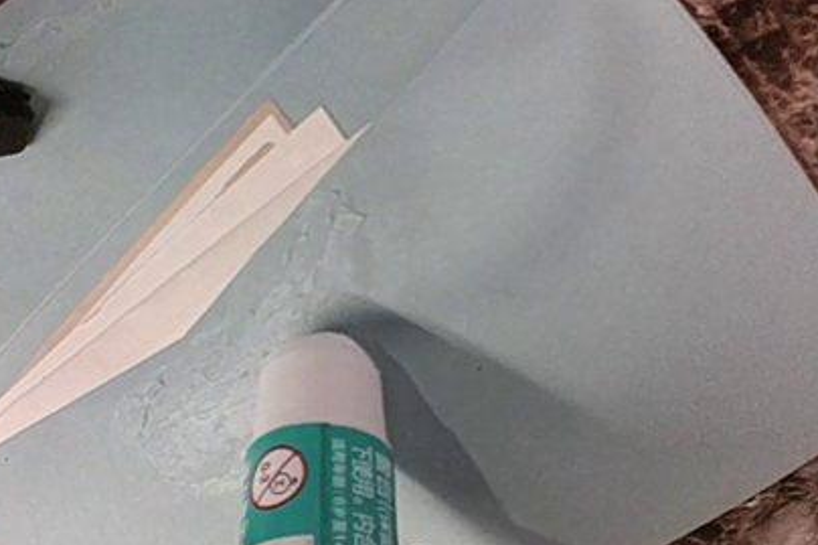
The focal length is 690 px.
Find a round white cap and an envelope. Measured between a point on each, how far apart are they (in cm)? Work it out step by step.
Round white cap: at (318, 381), depth ≈ 10.3 cm
Envelope: at (620, 317), depth ≈ 10.2 cm
Gap in the image plane ≈ 4.8 cm
Depth gap = 10.3 − 10.2 = 0.1 cm
Distance = √(gap in the image plane² + depth gap²) = √(4.8² + 0.1²) = 4.8 cm
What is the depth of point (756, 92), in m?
0.090
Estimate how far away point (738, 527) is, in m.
0.094
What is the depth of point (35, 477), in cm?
16.5
